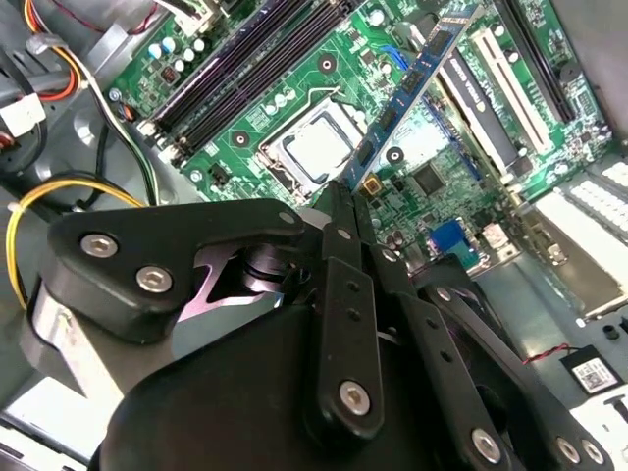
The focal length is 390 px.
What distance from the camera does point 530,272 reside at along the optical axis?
23.6 cm

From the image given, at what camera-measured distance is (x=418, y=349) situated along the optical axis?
0.085 m

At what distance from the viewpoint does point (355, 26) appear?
0.229 meters

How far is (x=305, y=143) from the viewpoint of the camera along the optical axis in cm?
25.9

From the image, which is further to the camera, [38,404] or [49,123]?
[49,123]

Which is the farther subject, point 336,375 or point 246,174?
point 246,174

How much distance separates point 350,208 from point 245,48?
0.138m

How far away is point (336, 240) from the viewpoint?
0.119 meters

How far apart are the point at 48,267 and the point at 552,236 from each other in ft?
0.863

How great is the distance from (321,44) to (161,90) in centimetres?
10.6

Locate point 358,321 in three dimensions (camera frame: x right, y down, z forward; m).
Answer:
(0.010, 0.019, 0.083)

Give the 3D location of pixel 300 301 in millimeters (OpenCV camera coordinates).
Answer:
(-3, 19, 104)

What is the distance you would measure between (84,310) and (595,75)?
0.952 feet

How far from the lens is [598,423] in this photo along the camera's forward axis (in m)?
0.155

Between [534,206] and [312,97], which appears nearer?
[312,97]

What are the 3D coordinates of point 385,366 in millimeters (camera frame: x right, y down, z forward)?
(16, 30, 86)

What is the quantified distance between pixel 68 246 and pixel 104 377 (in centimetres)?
2.4

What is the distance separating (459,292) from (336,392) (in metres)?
0.174

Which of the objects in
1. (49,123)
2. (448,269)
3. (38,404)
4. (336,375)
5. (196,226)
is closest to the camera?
(336,375)

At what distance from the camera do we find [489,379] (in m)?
0.101

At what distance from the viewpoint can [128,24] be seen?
0.800ft

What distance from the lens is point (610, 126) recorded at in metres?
0.251

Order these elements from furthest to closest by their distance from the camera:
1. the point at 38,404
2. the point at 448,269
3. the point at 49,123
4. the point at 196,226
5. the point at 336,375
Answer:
the point at 49,123, the point at 448,269, the point at 38,404, the point at 196,226, the point at 336,375
